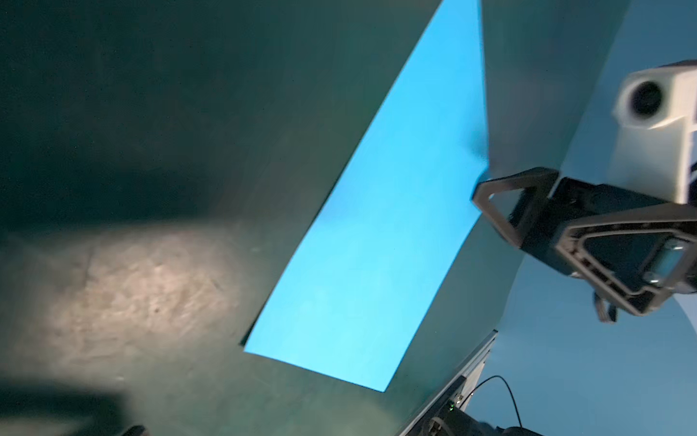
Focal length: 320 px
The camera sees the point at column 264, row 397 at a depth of 14.4cm.
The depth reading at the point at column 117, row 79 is 6.5cm.
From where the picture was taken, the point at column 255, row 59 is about 8.9cm away.
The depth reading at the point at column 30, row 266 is 6.2cm.
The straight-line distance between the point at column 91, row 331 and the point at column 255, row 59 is 8.1cm.
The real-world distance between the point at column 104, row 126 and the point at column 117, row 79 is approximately 1.0cm.
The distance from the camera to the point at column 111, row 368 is 8.3cm.
